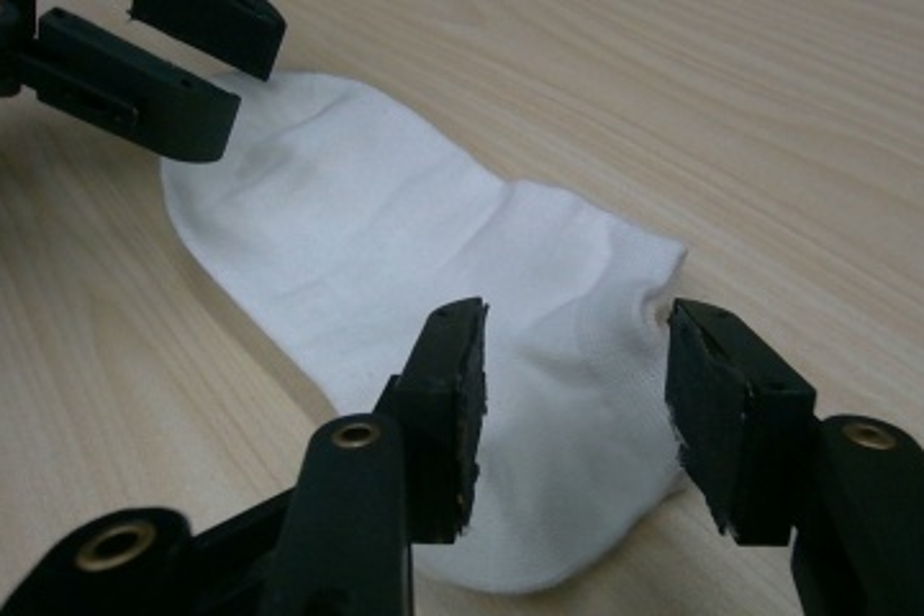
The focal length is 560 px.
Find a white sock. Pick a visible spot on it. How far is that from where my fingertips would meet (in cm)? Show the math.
Where the fingertips would meet: at (571, 340), depth ≈ 11.2 cm
White sock: at (350, 224), depth ≈ 16.1 cm
Ahead = object depth − fingertip depth = 16.1 − 11.2 = 4.9 cm
Right of the fingertips ≈ -6.0 cm
Down from the fingertips ≈ -3.1 cm
Distance = √(ahead² + right² + down²) = √(4.9² + (-6.0)² + (-3.1)²) = 8.3 cm
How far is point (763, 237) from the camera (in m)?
0.158
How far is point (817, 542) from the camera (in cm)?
6.6
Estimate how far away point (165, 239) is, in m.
0.176
